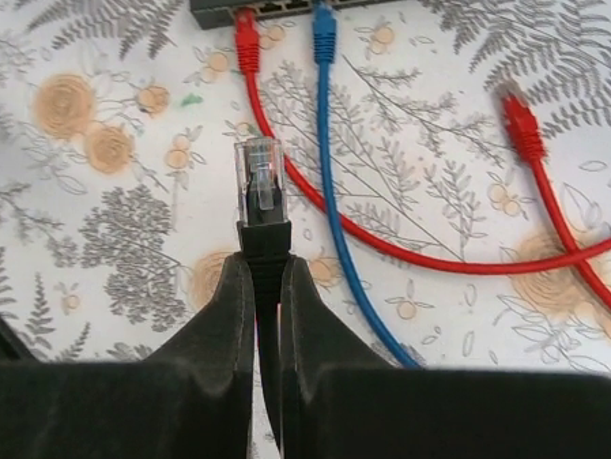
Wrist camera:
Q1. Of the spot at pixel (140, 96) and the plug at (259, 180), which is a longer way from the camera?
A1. the spot at pixel (140, 96)

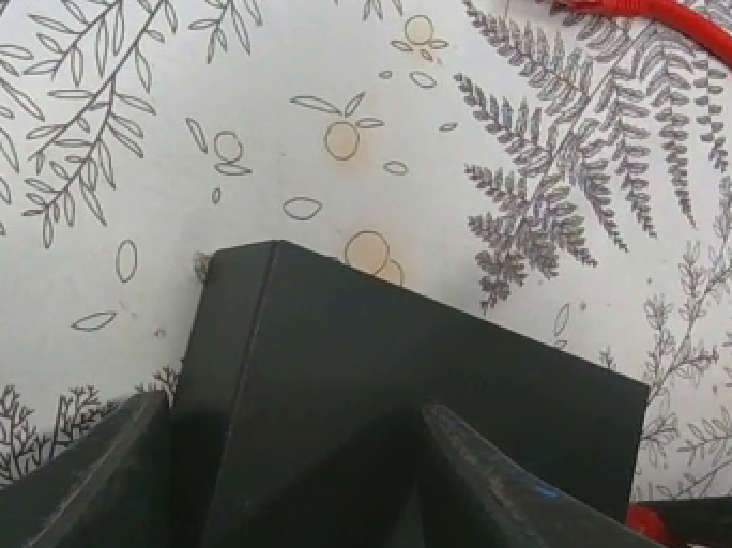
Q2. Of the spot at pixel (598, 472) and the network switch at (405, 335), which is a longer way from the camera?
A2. the spot at pixel (598, 472)

